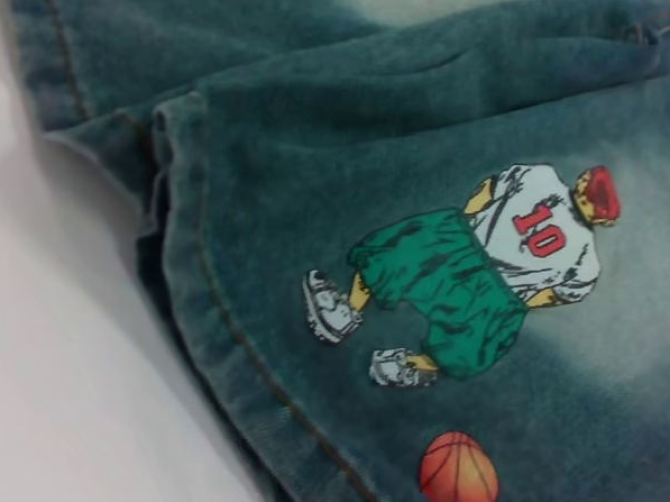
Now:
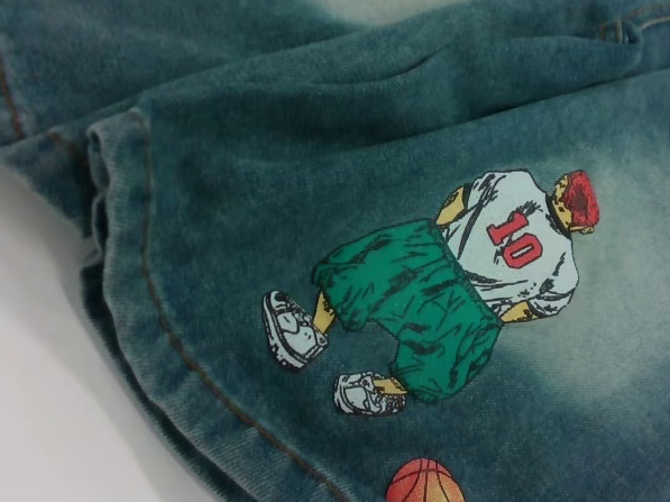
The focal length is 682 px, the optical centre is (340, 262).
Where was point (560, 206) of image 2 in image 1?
[582, 199]
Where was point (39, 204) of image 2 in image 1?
[100, 184]
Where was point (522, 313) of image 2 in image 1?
[547, 299]
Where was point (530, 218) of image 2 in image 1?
[553, 210]
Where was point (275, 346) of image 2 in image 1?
[313, 322]
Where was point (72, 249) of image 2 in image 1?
[128, 221]
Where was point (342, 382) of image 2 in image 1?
[377, 356]
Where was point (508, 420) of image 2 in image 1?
[535, 399]
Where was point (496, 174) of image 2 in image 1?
[522, 167]
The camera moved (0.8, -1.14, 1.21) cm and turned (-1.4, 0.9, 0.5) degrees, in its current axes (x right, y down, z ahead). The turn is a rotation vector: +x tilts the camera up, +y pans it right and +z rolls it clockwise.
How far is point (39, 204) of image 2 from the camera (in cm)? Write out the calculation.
Same point in image 1: (100, 184)
Lens distortion: small
Without the rotation = (100, 184) rotated by (1.4, -0.9, -0.5) degrees = (86, 169)
Disparity in x = 86 - 39 = 47 px
Pixels from centre = 86 - 340 = -254 px
Depth = (focal length * move right - pixels from centre * move ahead) / disparity = (682 * 0.8 - (-254) * 1.21) / 47 = (545.6 - (-307.34)) / 47 = 852.94 / 47 = 18.1 cm
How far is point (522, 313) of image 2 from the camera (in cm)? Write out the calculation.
Same point in image 1: (547, 299)
Lens distortion: small
Without the rotation = (547, 299) rotated by (1.4, -0.9, -0.5) degrees = (535, 280)
Disparity in y = 280 - 313 = -33 px
Pixels from centre = 280 - 262 = 18 px
Depth = (focal length * move down - pixels from centre * move ahead) / disparity = (682 * (-1.14) - 18 * 1.21) / (-33) = (-777.48 - 21.78) / (-33) = -799.26 / (-33) = 24.2 cm
